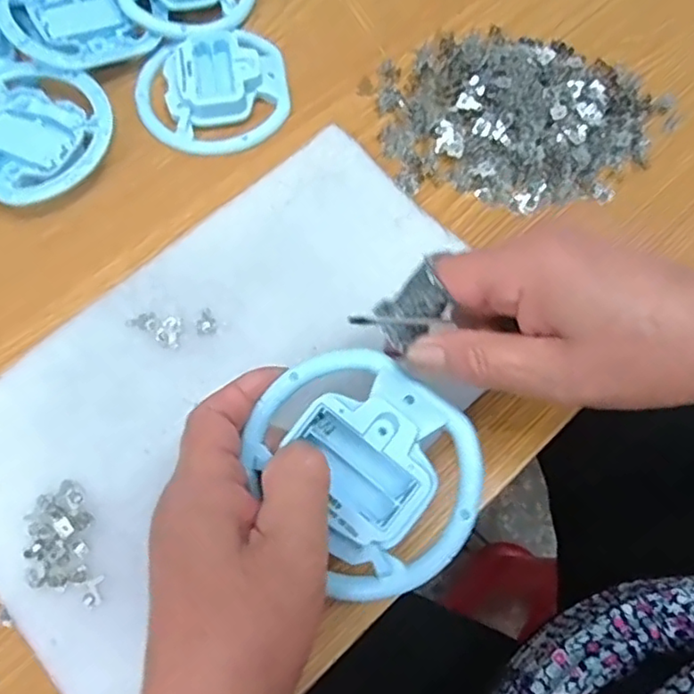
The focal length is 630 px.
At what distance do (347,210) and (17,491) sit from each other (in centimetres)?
23.2

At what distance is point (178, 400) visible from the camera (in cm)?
33.8

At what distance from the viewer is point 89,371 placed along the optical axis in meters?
0.34

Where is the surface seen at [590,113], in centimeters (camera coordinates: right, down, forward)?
(16.2, -15.5, 41.6)

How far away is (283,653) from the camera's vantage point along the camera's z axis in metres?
0.21

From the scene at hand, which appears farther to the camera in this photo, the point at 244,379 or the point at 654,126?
the point at 654,126

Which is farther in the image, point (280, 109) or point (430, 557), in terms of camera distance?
point (280, 109)

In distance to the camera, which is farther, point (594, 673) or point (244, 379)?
point (594, 673)

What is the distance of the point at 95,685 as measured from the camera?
0.943 feet

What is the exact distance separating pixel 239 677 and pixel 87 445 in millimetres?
173

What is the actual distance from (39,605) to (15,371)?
0.413ft

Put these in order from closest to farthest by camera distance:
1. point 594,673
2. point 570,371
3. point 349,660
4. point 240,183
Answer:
point 570,371
point 594,673
point 240,183
point 349,660

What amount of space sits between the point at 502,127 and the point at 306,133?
127 mm

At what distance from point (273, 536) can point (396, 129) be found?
0.963ft

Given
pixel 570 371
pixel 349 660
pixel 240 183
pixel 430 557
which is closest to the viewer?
pixel 570 371

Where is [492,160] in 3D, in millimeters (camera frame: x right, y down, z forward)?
(93, -119, 401)

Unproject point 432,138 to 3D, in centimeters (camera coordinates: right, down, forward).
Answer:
(5.6, -13.7, 41.2)

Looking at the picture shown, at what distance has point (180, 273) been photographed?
365 millimetres

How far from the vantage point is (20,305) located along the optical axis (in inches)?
14.76

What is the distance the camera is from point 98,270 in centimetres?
37.7

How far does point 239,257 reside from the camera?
1.201 feet

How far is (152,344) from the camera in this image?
349mm

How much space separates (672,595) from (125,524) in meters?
0.31
